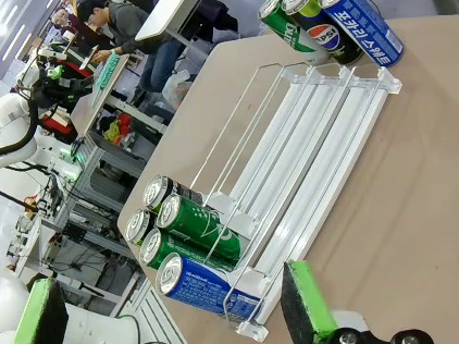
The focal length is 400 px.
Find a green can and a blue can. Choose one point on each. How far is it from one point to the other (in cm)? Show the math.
Green can: pixel (183, 217), depth ≈ 50.1 cm
Blue can: pixel (343, 1), depth ≈ 42.7 cm
Offset in the image plane ≈ 32.9 cm
Depth offset = 50.1 - 42.7 = 7.4 cm
Total distance = √(offset in the image plane² + depth offset²) = √(32.9² + 7.4²) = 33.7 cm
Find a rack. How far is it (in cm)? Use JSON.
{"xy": [277, 204], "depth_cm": 55.7}
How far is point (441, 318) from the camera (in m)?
0.293
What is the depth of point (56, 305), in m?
0.127
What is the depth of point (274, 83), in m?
0.724
